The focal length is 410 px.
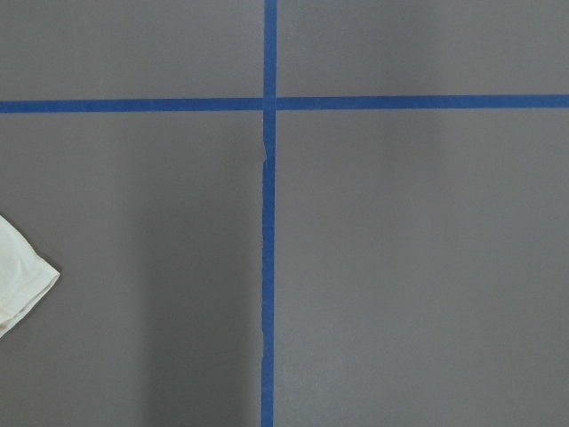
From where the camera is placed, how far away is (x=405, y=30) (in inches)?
12.53

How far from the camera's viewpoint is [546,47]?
31.3 centimetres

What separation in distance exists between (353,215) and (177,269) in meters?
0.15

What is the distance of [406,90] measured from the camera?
32.0cm

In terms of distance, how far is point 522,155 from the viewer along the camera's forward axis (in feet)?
1.04

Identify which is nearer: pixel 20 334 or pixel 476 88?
pixel 476 88

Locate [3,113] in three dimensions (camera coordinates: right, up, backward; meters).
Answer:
(-0.234, 0.082, -0.339)

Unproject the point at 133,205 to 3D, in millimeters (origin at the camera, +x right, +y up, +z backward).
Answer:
(-124, 5, -335)

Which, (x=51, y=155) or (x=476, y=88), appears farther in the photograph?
(x=51, y=155)

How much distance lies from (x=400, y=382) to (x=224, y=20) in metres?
0.32

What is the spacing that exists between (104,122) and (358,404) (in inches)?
12.06

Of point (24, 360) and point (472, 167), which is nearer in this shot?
point (472, 167)

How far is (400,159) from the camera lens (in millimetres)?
321

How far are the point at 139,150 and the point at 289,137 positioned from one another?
122 millimetres

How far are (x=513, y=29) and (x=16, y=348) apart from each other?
475 mm

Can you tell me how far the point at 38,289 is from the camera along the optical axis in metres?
0.34

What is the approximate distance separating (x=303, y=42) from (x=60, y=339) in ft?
1.03

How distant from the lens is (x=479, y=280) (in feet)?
1.05

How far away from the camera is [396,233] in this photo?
32.3cm

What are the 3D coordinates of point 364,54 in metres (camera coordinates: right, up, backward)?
(0.062, 0.123, -0.321)

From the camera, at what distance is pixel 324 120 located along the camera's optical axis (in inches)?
12.75
